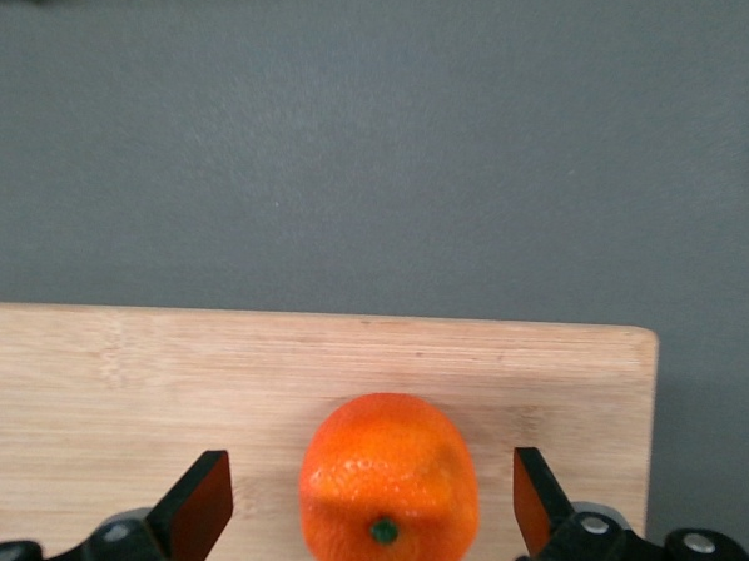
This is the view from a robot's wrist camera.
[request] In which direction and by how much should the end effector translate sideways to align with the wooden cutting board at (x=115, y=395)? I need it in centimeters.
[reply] Left: 11.9 centimeters
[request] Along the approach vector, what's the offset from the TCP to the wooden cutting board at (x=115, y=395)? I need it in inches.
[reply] 2.1 inches
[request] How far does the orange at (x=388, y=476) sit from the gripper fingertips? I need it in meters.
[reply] 0.010 meters
